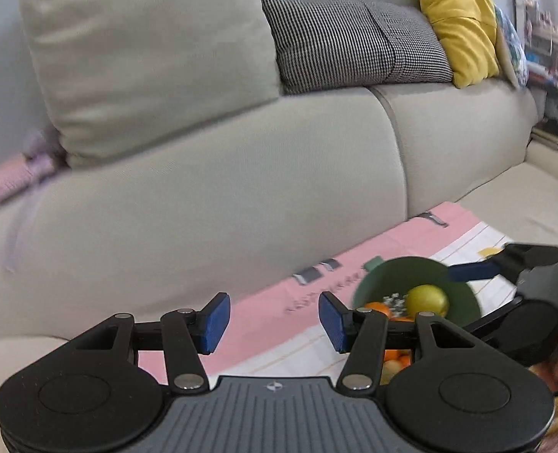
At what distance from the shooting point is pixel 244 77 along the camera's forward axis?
1.462 feet

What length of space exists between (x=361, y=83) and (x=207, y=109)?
32.2 cm

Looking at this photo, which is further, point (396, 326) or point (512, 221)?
point (512, 221)

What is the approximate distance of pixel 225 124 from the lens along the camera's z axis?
1.488ft

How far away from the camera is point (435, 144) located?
0.56 m

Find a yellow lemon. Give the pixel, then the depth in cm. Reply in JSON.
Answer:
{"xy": [426, 301], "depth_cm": 35.1}

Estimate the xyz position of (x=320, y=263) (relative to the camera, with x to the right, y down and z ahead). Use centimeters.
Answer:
(7.8, 6.8, 52.3)

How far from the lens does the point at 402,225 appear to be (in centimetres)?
56.1

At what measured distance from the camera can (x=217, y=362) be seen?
38.1 centimetres

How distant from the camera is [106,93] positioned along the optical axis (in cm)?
37.2

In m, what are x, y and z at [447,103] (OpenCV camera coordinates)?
(0.415, -0.302, 0.565)

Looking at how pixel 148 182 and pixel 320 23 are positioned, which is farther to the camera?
pixel 320 23

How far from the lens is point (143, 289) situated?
42.7cm

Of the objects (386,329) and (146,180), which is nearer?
(386,329)

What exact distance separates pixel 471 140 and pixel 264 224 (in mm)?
588

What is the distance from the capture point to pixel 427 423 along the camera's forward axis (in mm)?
40

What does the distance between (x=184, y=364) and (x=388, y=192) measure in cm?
54.8

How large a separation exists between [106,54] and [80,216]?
27.1cm
